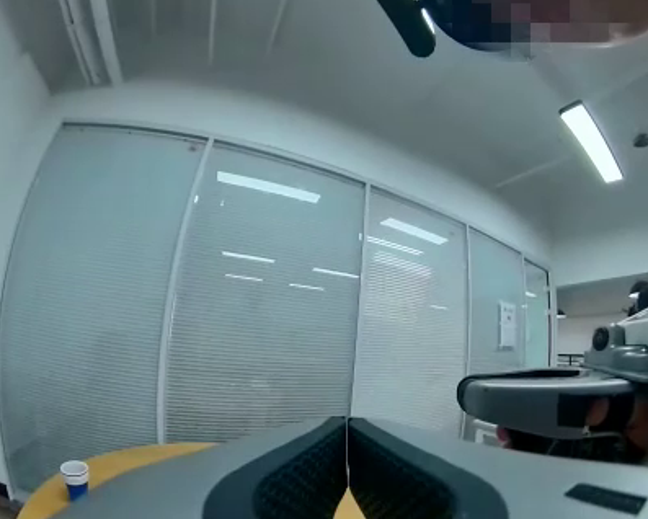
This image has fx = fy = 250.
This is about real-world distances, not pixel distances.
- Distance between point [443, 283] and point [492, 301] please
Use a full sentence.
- The 3D distance between point [443, 283] and point [492, 301] comes to 0.73m.
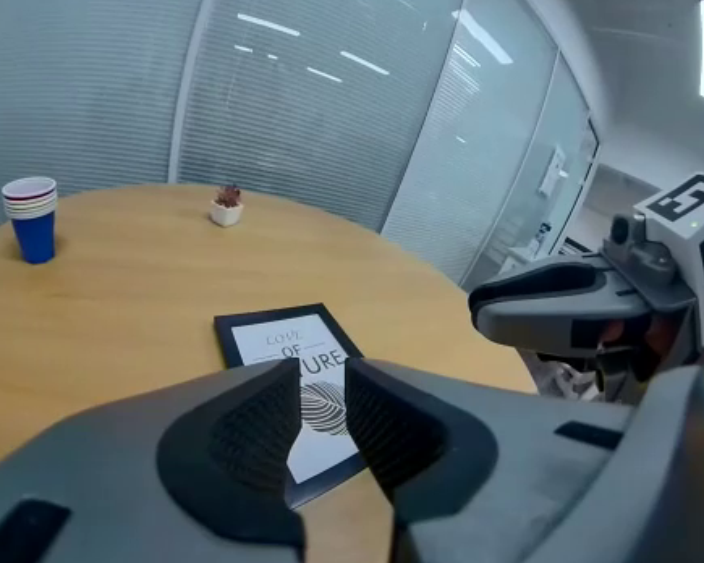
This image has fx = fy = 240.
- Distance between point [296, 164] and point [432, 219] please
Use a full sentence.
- The 3D distance between point [296, 164] and point [432, 219] comes to 0.97m.
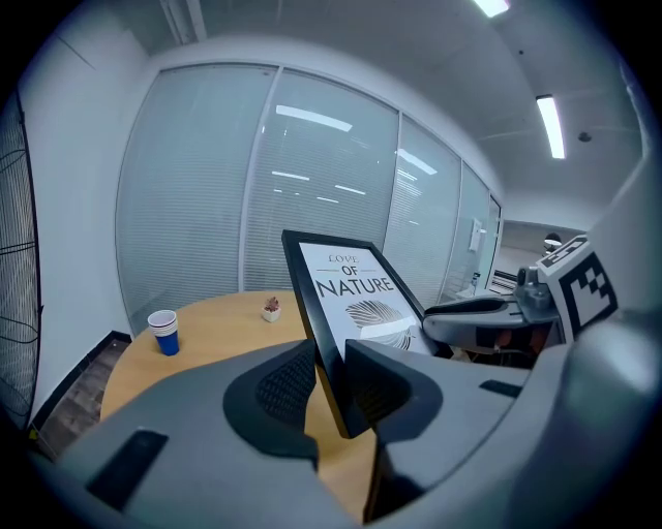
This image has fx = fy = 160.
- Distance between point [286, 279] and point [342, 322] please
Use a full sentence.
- The 3D distance between point [286, 279] and point [342, 322] comes to 1.06m.
